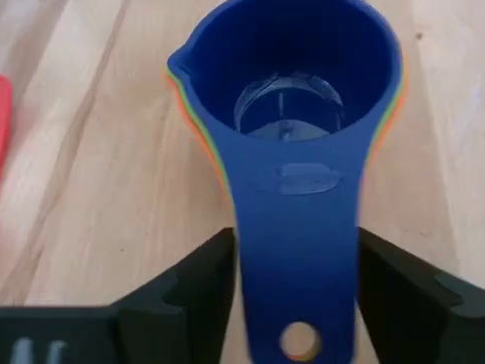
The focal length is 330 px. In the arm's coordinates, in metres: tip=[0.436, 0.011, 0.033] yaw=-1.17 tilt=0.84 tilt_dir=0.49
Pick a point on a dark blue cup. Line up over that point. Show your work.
Dark blue cup: pixel (286, 91)
Where the gripper would land: (289, 239)
Gap right in the picture ≈ 0.001 m
Gap up in the picture ≈ 0.074 m
Picture right, in the arm's axes = (cos(yaw), sin(yaw)) = (cos(-1.17), sin(-1.17)) = (0.390, -0.921)
Picture up, in the arm's axes = (-sin(yaw), cos(yaw)) = (0.921, 0.390)
Move = gap right * picture right + gap up * picture up = 0.001 * (0.390, -0.921) + 0.074 * (0.921, 0.390) = (0.069, 0.028) m
Goal = tip + move = (0.436, 0.011) + (0.069, 0.028) = (0.505, 0.039) m
Length of the move = sqrt(0.069^2 + 0.028^2) = 0.074 m
Lined up before moving (within 0.02 m)? 0.074 >= 0.02, so no
